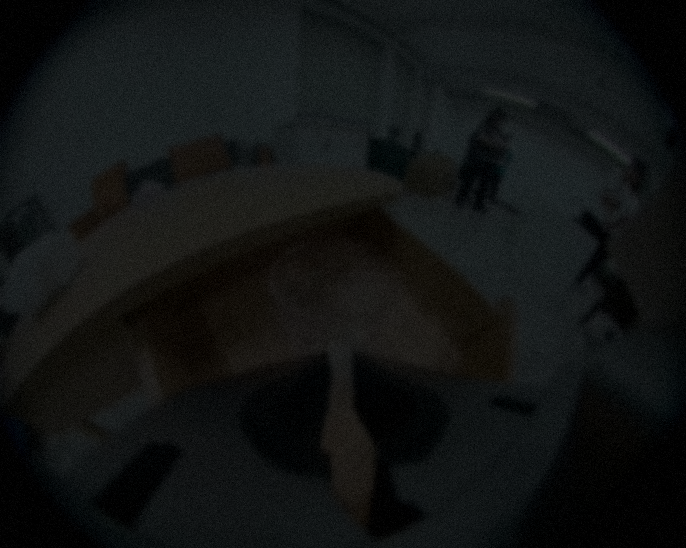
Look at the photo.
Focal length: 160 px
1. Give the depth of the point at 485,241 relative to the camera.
about 120.4 cm
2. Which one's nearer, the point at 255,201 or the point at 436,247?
the point at 255,201
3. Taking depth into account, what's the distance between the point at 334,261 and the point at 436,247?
about 109.3 cm
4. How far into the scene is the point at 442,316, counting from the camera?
about 22.3 cm
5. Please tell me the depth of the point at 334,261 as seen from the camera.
about 14.8 cm
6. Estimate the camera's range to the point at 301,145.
about 129.1 cm
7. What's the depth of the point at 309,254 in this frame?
about 14.6 cm
